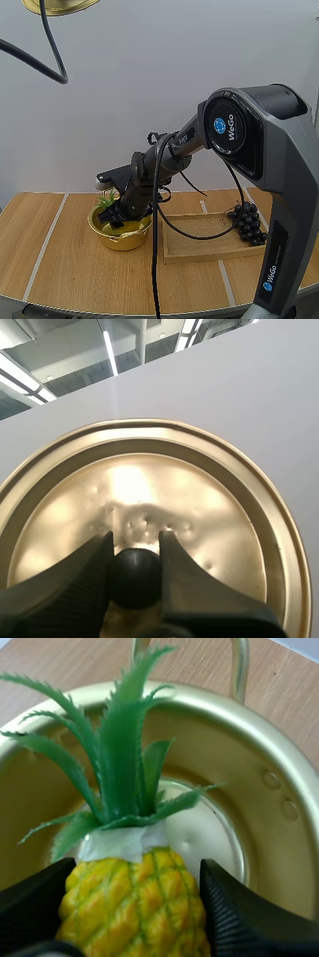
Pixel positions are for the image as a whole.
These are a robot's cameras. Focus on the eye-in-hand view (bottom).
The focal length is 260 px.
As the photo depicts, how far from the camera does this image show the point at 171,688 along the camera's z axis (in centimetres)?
11.6

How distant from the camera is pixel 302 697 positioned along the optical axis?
0.19 metres

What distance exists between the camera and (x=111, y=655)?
21.0cm

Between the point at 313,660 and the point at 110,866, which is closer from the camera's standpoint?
the point at 110,866

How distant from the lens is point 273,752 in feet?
0.34

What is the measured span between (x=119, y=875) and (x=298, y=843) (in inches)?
2.93

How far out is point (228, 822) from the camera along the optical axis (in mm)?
158

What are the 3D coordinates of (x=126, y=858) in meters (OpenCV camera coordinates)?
(-0.011, 0.020, 0.087)

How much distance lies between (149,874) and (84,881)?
2.2 cm

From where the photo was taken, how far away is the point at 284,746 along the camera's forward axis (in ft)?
0.33

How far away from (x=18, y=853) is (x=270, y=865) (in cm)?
13.1

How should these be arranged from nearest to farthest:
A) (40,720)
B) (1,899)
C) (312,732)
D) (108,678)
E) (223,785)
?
1. (1,899)
2. (40,720)
3. (223,785)
4. (312,732)
5. (108,678)

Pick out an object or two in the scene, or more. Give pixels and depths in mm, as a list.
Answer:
- pineapple [134, 907]: 76 mm

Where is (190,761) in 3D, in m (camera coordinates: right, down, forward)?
(0.018, -0.021, 0.150)

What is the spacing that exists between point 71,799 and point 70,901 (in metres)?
0.08

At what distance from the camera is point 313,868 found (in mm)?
96

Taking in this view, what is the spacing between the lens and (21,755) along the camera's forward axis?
120 millimetres

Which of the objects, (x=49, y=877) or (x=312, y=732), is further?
(x=312, y=732)
